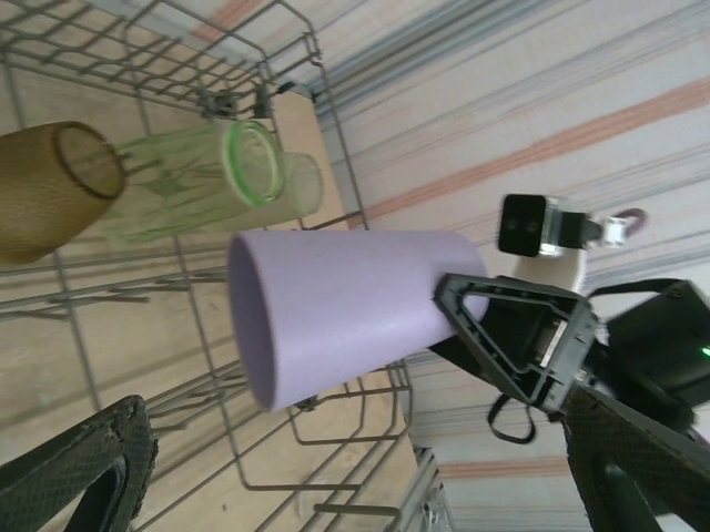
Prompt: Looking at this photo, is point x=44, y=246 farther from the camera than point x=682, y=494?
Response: Yes

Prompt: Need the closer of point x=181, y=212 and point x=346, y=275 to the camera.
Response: Point x=346, y=275

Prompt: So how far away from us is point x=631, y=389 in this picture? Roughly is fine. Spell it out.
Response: Twenty-nine centimetres

